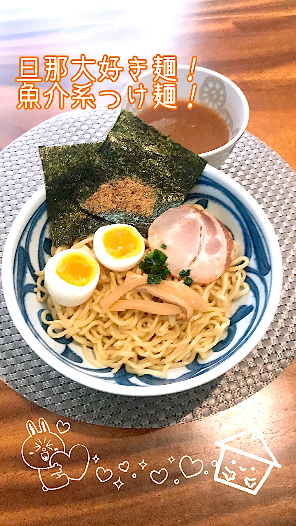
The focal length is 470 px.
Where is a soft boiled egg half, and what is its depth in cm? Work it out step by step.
Pixel: (71, 276)
Edge pixels: (61, 304), (81, 250)
Size in pixels = √((81 − 61)² + (304 − 250)²) = 58 px
Physical size ≈ 4.7 cm
Depth = focal length × physical size / size in pixels = 470 × 4.7 / 58 = 38.1 cm
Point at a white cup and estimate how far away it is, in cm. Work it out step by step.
Pixel: (208, 96)
Edge pixels: (140, 75), (247, 122)
Size in pixels = √((247 − 140)² + (122 − 75)²) = 117 px
Physical size ≈ 11.5 cm
Depth = focal length × physical size / size in pixels = 470 × 11.5 / 117 = 46.2 cm
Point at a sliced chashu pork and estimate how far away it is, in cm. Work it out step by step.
Pixel: (192, 242)
Edge pixels: (156, 218), (228, 266)
Size in pixels = √((228 − 156)² + (266 − 218)²) = 87 px
Physical size ≈ 7.6 cm
Depth = focal length × physical size / size in pixels = 470 × 7.6 / 87 = 41.1 cm
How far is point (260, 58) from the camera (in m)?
0.607
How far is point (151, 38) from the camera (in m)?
0.642
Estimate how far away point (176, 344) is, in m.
0.388
